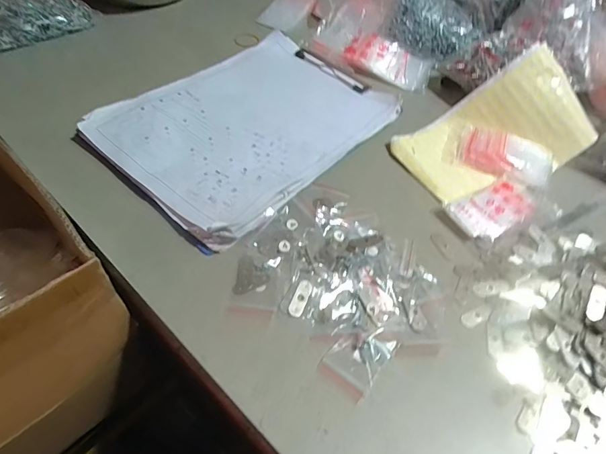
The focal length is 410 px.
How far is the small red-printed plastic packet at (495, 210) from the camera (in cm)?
41.2
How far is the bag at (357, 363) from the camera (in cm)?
31.3
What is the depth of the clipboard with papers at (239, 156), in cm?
45.2
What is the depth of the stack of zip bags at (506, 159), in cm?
46.1
